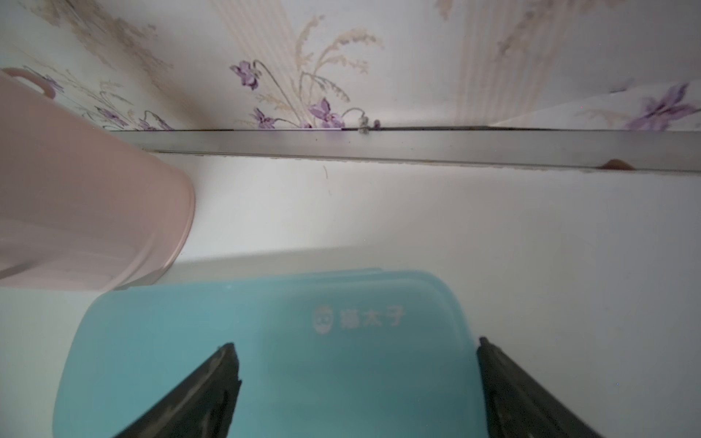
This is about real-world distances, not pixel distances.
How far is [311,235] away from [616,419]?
0.137 metres

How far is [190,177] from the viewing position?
0.608 ft

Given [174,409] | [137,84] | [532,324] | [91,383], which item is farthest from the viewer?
[137,84]

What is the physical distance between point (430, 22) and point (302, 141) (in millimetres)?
107

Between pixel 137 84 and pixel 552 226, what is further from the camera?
pixel 137 84

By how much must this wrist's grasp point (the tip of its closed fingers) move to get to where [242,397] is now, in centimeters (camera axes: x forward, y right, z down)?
(1.8, -5.1, 2.6)

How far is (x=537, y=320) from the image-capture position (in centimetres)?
9.7

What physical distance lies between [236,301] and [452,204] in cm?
12.3

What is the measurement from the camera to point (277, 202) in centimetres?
15.9

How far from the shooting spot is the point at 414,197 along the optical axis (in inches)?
5.30

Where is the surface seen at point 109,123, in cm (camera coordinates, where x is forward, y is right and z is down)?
(26.2, -25.8, -9.3)

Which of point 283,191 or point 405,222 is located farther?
point 283,191

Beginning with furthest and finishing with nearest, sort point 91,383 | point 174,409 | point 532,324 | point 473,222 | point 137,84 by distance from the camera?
point 137,84
point 91,383
point 473,222
point 532,324
point 174,409

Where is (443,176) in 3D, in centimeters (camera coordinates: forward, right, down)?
(13.5, 5.1, -2.1)

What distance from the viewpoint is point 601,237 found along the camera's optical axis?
0.101 meters

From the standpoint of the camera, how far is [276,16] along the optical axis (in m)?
0.131

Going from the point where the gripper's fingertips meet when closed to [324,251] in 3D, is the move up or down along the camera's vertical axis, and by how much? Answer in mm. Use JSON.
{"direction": "up", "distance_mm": 34}

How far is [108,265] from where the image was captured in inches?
5.44

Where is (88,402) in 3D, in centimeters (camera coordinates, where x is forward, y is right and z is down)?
(13.7, -14.7, 9.6)

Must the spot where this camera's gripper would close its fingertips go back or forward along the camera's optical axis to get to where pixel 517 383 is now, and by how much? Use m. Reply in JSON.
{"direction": "back", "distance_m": 0.023}

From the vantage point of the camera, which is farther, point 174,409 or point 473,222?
point 473,222

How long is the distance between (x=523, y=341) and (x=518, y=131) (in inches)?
4.03

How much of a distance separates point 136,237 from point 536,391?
0.193 m

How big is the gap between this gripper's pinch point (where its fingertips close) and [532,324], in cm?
7.2

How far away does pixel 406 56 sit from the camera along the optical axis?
0.132 meters

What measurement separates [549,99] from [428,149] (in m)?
0.064

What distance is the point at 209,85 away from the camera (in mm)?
182
